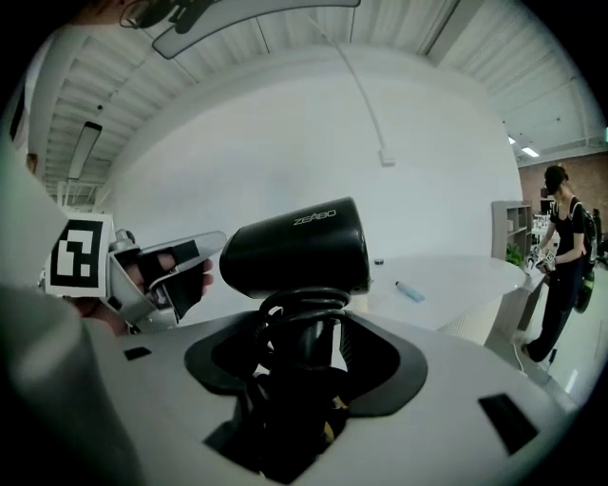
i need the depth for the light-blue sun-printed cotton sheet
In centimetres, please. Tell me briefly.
I don't see any light-blue sun-printed cotton sheet in this image.
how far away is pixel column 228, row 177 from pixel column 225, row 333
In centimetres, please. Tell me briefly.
Approximately 93.4cm.
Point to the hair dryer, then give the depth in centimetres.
column 295, row 250, 9.5cm
